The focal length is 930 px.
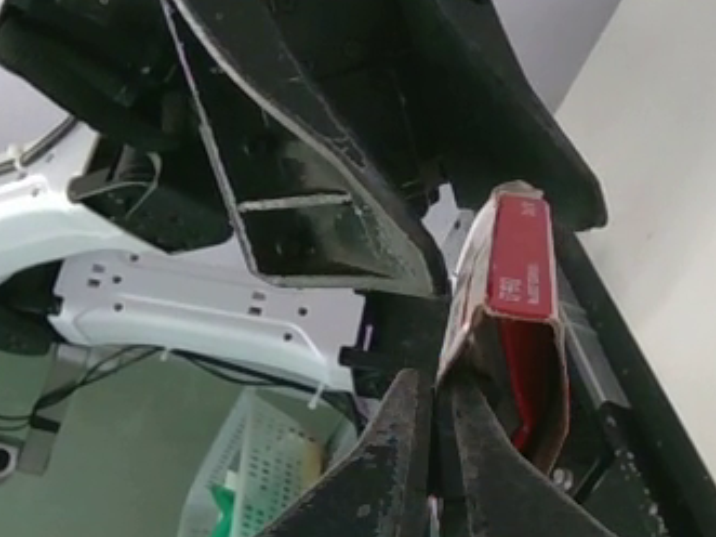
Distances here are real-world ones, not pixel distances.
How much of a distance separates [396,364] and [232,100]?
33.4cm

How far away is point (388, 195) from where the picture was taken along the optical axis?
0.716 ft

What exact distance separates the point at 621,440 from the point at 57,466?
950 millimetres

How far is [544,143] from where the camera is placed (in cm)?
23.2

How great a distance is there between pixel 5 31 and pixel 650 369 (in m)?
0.39

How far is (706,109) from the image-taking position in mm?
581

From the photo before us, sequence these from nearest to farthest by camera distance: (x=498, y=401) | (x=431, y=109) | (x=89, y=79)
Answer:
(x=498, y=401)
(x=431, y=109)
(x=89, y=79)

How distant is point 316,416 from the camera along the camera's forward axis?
1.08m

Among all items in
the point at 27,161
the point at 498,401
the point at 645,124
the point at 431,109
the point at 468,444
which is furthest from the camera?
the point at 645,124

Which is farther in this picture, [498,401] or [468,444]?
[498,401]

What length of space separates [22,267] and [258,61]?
0.35 metres

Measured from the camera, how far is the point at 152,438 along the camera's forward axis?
4.255 feet

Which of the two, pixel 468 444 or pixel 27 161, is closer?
pixel 468 444

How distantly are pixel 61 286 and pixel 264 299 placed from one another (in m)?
0.13

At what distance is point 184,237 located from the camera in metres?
0.42

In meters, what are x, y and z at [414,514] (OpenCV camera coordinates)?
(0.006, 0.024, 0.089)

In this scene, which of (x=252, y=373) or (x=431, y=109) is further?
(x=252, y=373)

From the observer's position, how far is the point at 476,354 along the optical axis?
135mm

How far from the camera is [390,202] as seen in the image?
0.22 meters

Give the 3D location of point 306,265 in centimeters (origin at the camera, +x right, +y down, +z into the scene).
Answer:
(-1.4, -0.1, 26.3)

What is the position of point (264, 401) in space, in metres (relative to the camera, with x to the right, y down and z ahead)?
(-0.103, 0.152, 1.078)

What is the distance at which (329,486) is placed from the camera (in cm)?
9.6

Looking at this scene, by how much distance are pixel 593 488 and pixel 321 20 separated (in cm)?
38.3
